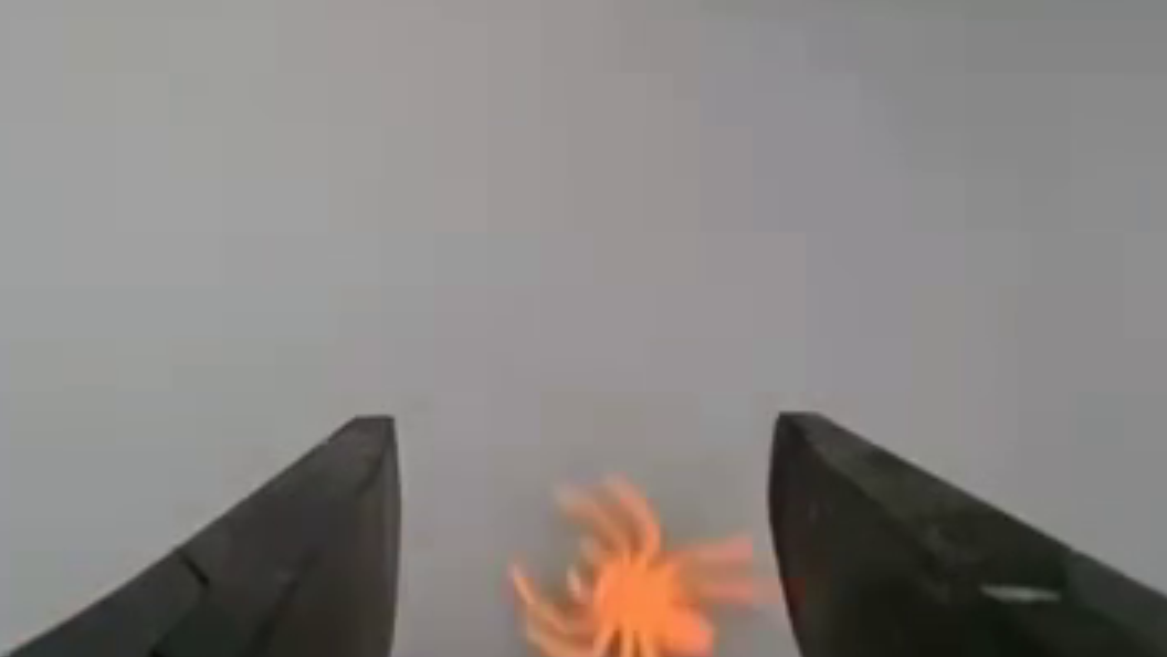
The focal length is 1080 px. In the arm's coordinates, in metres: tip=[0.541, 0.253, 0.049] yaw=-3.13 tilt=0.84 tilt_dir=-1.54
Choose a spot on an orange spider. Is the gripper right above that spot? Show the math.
Orange spider: at (638, 598)
Where the gripper would land: (568, 577)
Gap right in the picture ~ 0.010 m
Gap up in the picture ~ -0.003 m
Picture right, in the arm's axes = (cos(yaw), sin(yaw)) = (cos(-3.13), sin(-3.13)) = (-1.000, -0.012)
Picture up, in the arm's axes = (-sin(yaw), cos(yaw)) = (0.012, -1.000)
Move = gap right * picture right + gap up * picture up = 0.010 * (-1.000, -0.012) + (-0.003) * (0.012, -1.000) = (-0.010, 0.003) m
New position = tip + move = (0.541, 0.253) + (-0.010, 0.003) = (0.531, 0.256) m
Distance to move = sqrt((-0.010)**2 + 0.003**2) = 0.010 m
Lined up (within 0.02 m)? 0.010 < 0.02, so yes
